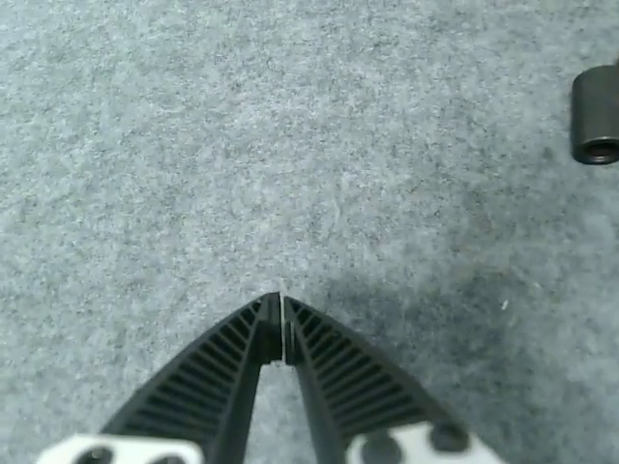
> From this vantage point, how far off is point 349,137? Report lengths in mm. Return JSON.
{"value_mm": 180}
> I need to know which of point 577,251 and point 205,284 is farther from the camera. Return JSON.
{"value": "point 205,284"}
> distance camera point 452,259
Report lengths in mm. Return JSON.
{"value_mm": 160}
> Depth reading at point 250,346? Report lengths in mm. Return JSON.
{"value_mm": 109}
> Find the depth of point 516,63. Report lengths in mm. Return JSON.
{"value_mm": 173}
